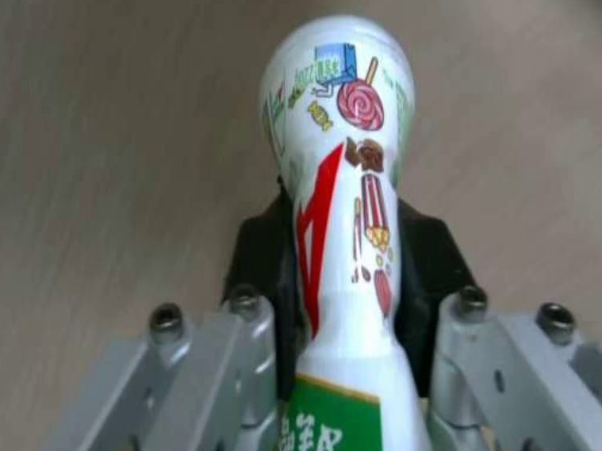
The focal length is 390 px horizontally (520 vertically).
printed bottle position in the image: <339, 138>
the spot at <323, 59> camera range: 4 inches
camera-to-spot at <336, 133> distance: 4 inches
